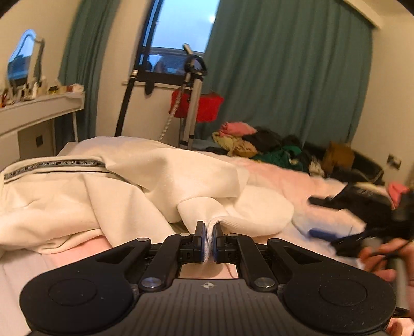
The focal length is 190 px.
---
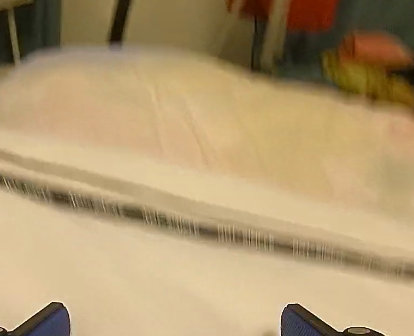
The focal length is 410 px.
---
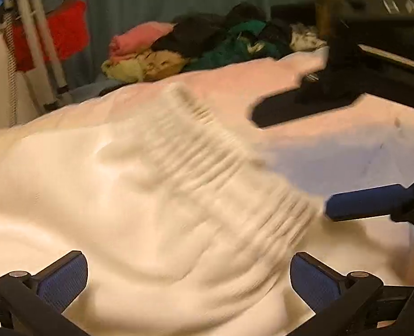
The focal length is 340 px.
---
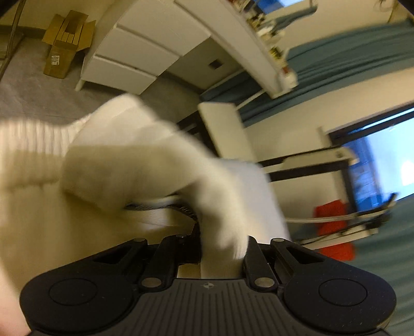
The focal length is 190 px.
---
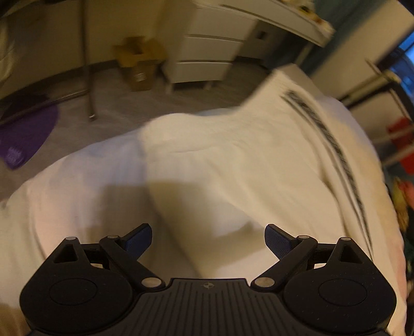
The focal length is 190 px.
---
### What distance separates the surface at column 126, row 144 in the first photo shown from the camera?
It's roughly 0.58 m from the lens.

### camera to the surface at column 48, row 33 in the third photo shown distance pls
The surface at column 48, row 33 in the third photo shown sits about 1.00 m away.

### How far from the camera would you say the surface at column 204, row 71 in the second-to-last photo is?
1.48 m or so.

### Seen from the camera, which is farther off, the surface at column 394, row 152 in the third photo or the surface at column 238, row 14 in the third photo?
The farther one is the surface at column 238, row 14 in the third photo.

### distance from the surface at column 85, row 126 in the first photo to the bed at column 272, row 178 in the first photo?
Approximately 1.77 m.

